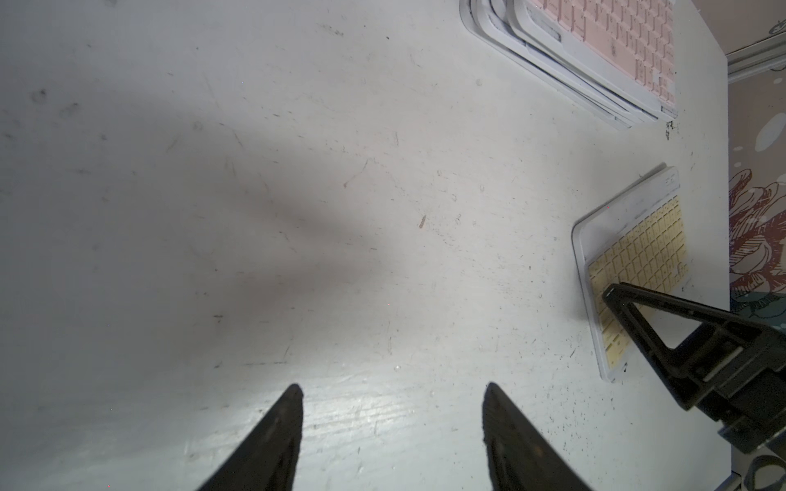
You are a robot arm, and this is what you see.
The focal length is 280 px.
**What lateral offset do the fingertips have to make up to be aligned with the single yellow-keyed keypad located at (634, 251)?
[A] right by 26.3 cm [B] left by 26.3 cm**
A

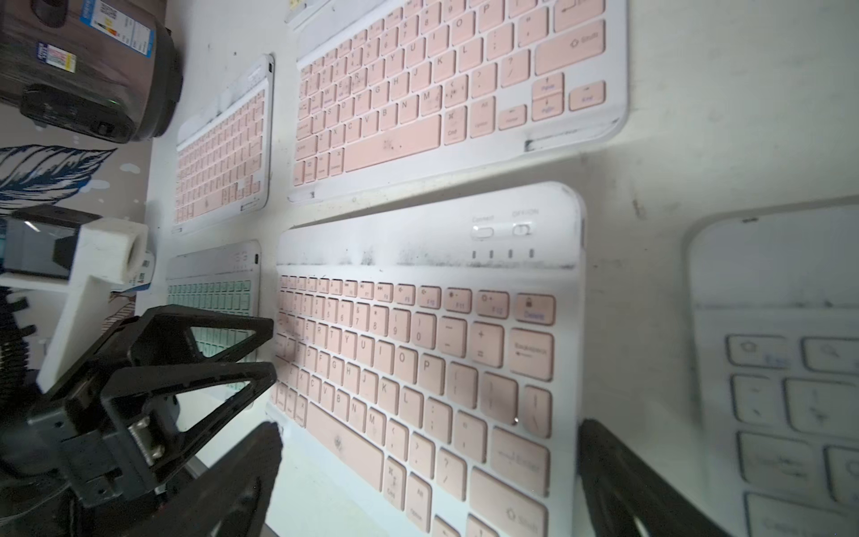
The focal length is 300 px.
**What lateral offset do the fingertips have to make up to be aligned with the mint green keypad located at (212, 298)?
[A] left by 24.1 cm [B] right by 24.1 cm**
A

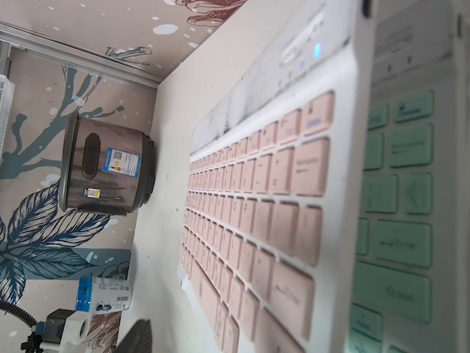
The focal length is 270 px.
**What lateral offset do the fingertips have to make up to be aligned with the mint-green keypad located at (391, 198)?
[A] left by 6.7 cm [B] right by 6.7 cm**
B

